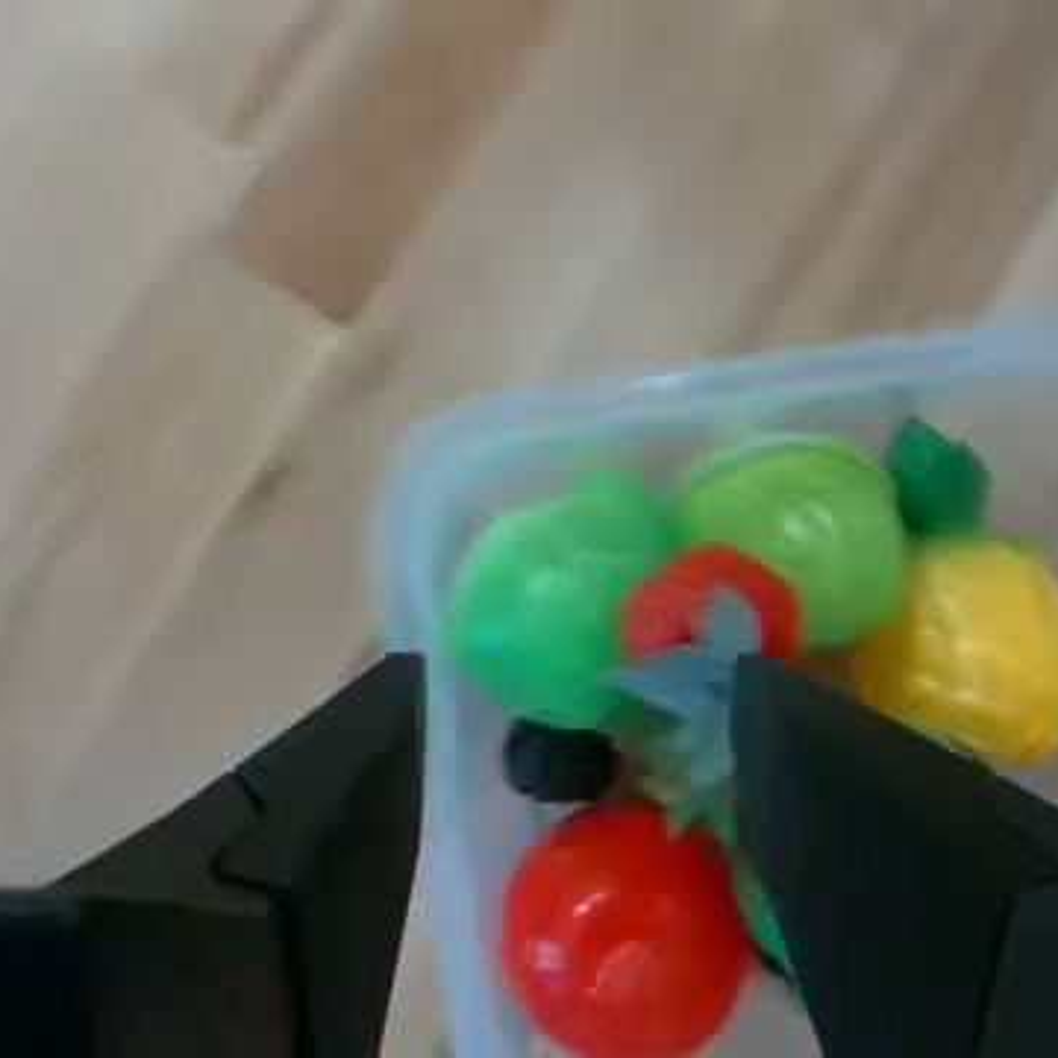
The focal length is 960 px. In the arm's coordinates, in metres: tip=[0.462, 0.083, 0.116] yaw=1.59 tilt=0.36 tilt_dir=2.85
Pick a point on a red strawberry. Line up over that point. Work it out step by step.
Red strawberry: pixel (668, 601)
Where the gripper would land: (516, 630)
Gap right in the image ≈ 0.026 m
Gap up in the image ≈ 0.007 m
Image right, in the arm's axes = (cos(yaw), sin(yaw)) = (cos(1.59), sin(1.59)) = (-0.019, 1.000)
Image up, in the arm's axes = (-sin(yaw), cos(yaw)) = (-1.000, -0.019)
Move = gap right · image right + gap up · image up = 0.026 · (-0.019, 1.000) + 0.007 · (-1.000, -0.019) = (-0.007, 0.026) m
Goal = tip + move = (0.462, 0.083) + (-0.007, 0.026) = (0.455, 0.109) m
Length of the move = √((-0.007)² + 0.026²) = 0.027 m
Lined up before moving (within 0.02 m)? 0.027 ≥ 0.02, so no
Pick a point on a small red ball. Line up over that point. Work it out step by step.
Small red ball: pixel (624, 921)
Where the gripper would land: (516, 630)
Gap right in the image ≈ 0.023 m
Gap up in the image ≈ -0.061 m
Image right, in the arm's axes = (cos(yaw), sin(yaw)) = (cos(1.59), sin(1.59)) = (-0.019, 1.000)
Image up, in the arm's axes = (-sin(yaw), cos(yaw)) = (-1.000, -0.019)
Move = gap right · image right + gap up · image up = 0.023 · (-0.019, 1.000) + (-0.061) · (-1.000, -0.019) = (0.061, 0.024) m
Goal = tip + move = (0.462, 0.083) + (0.061, 0.024) = (0.523, 0.107) m
Length of the move = √(0.061² + 0.024²) = 0.066 m
Lined up before moving (within 0.02 m)? 0.066 ≥ 0.02, so no
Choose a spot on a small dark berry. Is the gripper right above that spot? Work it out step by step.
Small dark berry: pixel (556, 762)
Where the gripper would land: (516, 630)
Gap right in the image ≈ 0.012 m
Gap up in the image ≈ -0.033 m
Image right, in the arm's axes = (cos(yaw), sin(yaw)) = (cos(1.59), sin(1.59)) = (-0.019, 1.000)
Image up, in the arm's axes = (-sin(yaw), cos(yaw)) = (-1.000, -0.019)
Move = gap right · image right + gap up · image up = 0.012 · (-0.019, 1.000) + (-0.033) · (-1.000, -0.019) = (0.033, 0.013) m
Goal = tip + move = (0.462, 0.083) + (0.033, 0.013) = (0.495, 0.096) m
Length of the move = √(0.033² + 0.013²) = 0.035 m
Lined up (within 0.02 m)? 0.035 ≥ 0.02, so no
